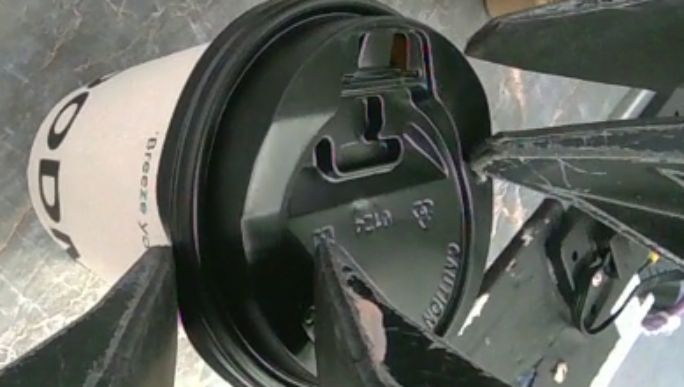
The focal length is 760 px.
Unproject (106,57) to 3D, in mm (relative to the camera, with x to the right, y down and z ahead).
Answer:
(-77, -45, 240)

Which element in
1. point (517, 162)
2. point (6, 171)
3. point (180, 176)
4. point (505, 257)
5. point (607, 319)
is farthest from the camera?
point (607, 319)

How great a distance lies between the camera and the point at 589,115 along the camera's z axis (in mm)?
456

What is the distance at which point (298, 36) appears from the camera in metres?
0.145

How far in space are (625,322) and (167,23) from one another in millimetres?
362

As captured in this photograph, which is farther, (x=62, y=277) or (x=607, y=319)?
(x=607, y=319)

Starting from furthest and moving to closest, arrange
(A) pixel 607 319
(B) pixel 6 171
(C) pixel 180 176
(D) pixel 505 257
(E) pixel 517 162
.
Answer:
1. (A) pixel 607 319
2. (D) pixel 505 257
3. (B) pixel 6 171
4. (E) pixel 517 162
5. (C) pixel 180 176

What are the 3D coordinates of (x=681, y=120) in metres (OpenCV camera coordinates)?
(0.068, -0.015, 0.161)

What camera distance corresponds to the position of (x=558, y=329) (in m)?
0.442

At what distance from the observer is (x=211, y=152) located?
0.138 metres

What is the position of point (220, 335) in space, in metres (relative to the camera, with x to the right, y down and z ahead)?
(-0.023, 0.026, 0.142)

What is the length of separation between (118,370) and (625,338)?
0.465 metres

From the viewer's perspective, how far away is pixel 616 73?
19.3 cm

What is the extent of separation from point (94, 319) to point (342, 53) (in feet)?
0.235

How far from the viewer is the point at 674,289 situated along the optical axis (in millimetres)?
530

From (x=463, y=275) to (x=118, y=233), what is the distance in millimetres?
81

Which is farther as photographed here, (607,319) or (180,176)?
(607,319)

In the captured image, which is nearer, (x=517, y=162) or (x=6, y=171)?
(x=517, y=162)

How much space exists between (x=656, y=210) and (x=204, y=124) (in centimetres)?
11.2

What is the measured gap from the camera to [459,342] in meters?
0.384

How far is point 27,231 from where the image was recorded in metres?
0.227

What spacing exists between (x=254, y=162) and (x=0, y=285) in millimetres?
129

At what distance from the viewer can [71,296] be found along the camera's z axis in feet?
0.784
